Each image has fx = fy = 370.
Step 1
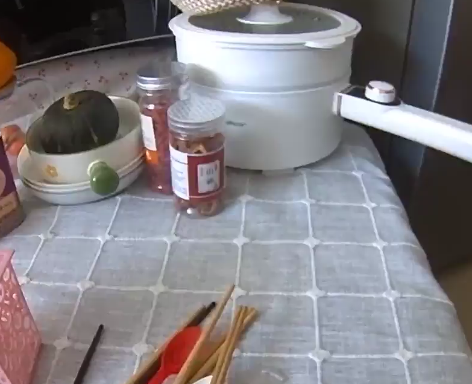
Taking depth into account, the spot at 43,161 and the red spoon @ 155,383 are 298 mm apart.
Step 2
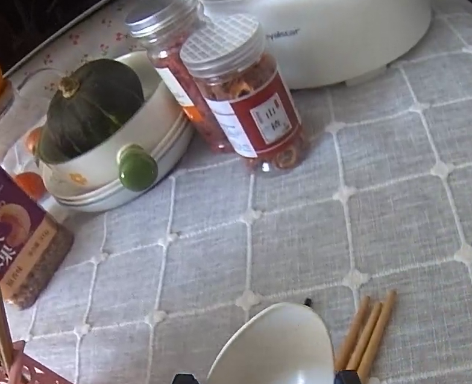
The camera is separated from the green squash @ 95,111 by 376 mm.
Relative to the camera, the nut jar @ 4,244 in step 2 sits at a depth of 358 mm.
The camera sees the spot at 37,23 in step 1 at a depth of 607 mm.
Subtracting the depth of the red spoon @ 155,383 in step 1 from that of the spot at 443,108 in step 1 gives 277 mm.
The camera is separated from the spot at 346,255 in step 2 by 281 mm.
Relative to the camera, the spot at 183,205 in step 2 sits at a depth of 381 mm.
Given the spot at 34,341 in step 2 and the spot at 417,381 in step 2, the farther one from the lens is the spot at 34,341 in step 2.
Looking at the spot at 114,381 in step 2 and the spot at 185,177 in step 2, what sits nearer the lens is the spot at 114,381 in step 2.
